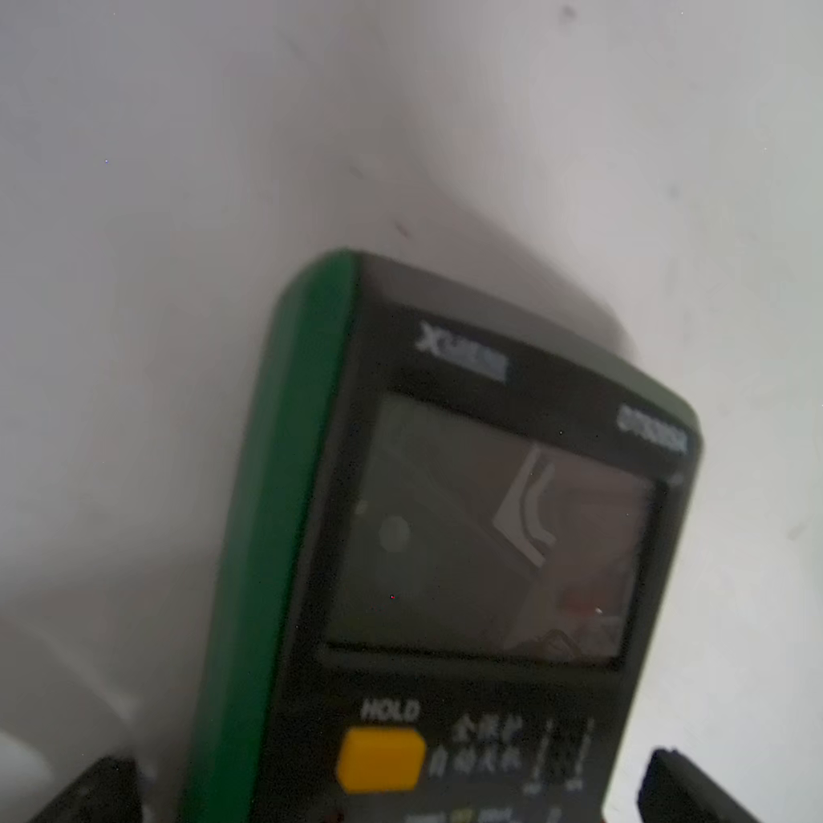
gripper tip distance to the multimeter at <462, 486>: 0.051 m
